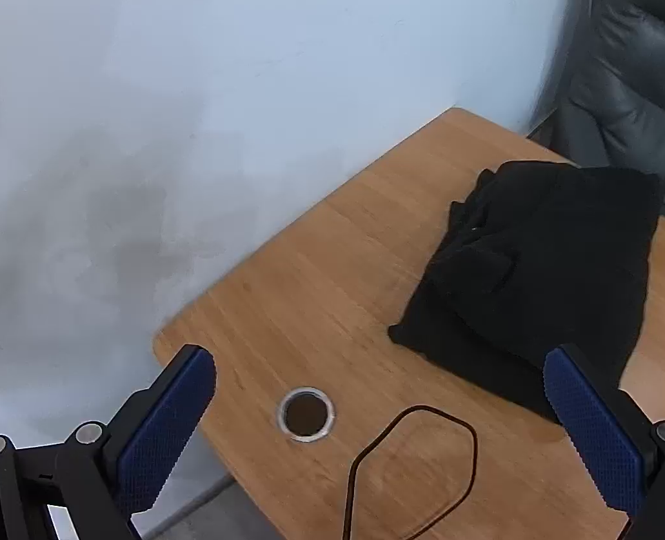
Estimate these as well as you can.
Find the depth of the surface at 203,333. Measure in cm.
53.6

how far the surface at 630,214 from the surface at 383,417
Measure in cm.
41.1

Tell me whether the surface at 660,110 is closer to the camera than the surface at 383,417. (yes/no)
No.

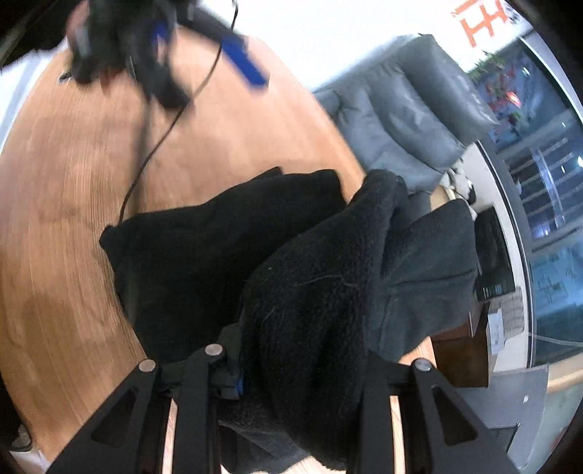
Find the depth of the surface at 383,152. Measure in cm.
83.9

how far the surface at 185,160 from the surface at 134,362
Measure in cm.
24.1

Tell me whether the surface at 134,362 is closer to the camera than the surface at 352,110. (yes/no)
Yes.

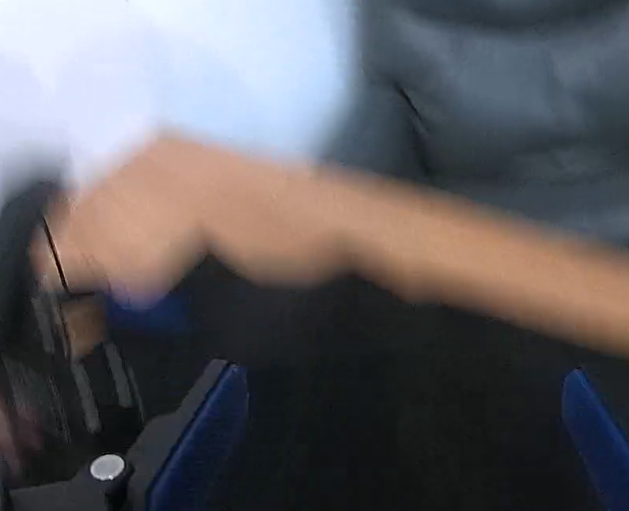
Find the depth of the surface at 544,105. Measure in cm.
62.2

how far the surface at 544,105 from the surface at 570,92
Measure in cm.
4.6

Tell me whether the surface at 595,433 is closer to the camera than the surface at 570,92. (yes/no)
Yes.

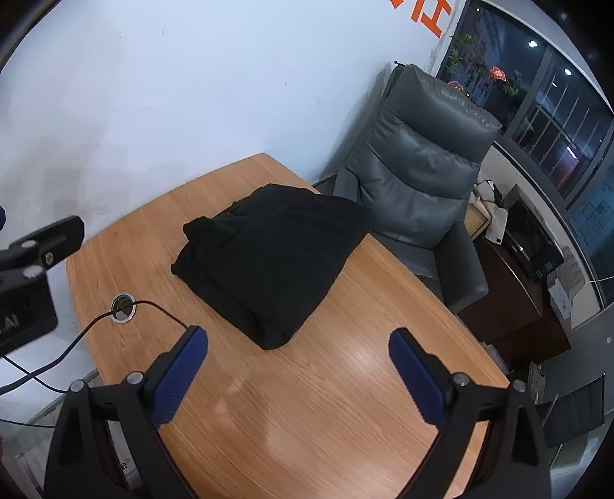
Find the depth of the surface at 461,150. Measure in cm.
74.6

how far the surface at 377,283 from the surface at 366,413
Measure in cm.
27.3

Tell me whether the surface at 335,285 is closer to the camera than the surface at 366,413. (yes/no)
No.

